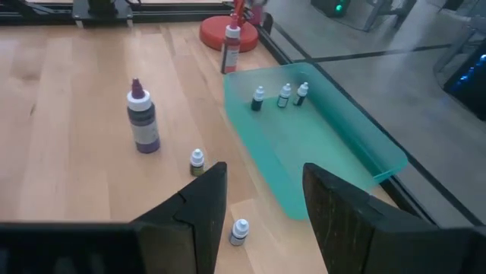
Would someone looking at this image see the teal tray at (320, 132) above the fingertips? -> yes
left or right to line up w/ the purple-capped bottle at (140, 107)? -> left
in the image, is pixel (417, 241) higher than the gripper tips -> no
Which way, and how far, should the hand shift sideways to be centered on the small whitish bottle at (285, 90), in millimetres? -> right by 69 millimetres
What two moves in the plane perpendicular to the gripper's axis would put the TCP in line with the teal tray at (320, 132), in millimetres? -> right by 130 millimetres / down by 96 millimetres
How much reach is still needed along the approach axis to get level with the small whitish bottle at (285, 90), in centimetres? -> 35.6 centimetres
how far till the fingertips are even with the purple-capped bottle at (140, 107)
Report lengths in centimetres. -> 20.2 centimetres
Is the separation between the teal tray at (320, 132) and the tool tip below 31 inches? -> yes
